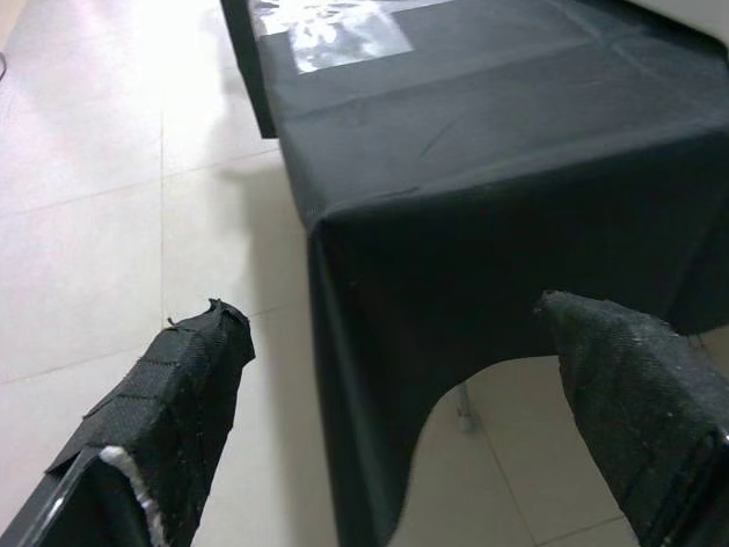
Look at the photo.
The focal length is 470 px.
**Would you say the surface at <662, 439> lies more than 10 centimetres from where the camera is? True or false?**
False

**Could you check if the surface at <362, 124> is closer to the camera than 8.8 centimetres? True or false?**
False

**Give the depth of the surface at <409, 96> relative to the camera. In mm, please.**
Around 228 millimetres

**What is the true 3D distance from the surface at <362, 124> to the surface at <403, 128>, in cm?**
Around 1.9 centimetres

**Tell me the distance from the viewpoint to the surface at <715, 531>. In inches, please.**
Around 2.5 inches

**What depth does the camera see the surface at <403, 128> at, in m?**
Around 0.213 metres

